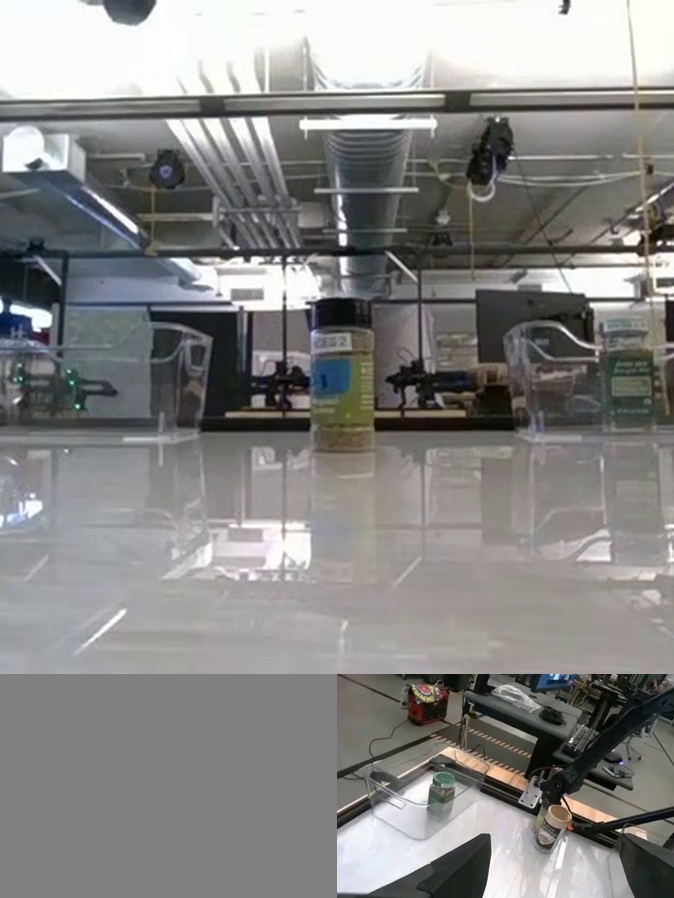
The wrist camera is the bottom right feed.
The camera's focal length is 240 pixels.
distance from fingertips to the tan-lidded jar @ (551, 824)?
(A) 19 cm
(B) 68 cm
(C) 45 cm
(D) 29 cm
C

